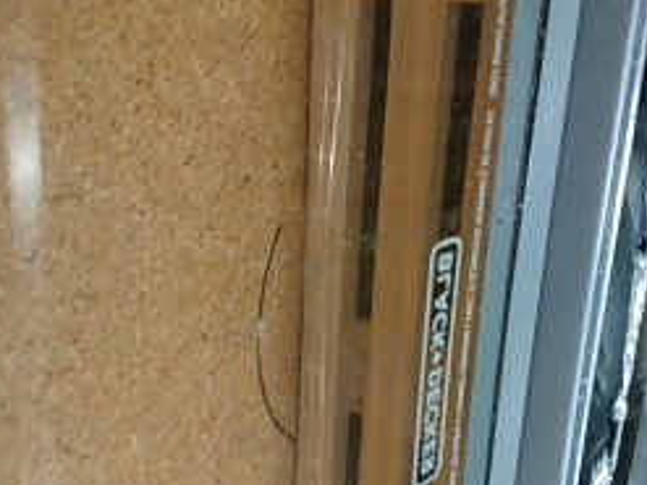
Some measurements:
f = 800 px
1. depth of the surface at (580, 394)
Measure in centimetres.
20.7 cm
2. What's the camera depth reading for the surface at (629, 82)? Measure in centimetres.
18.2 cm
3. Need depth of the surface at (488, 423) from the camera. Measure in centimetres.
19.9 cm
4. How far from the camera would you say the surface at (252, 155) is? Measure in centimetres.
20.4 cm
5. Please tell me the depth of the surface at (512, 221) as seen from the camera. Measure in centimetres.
18.2 cm
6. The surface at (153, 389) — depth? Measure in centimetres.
19.4 cm
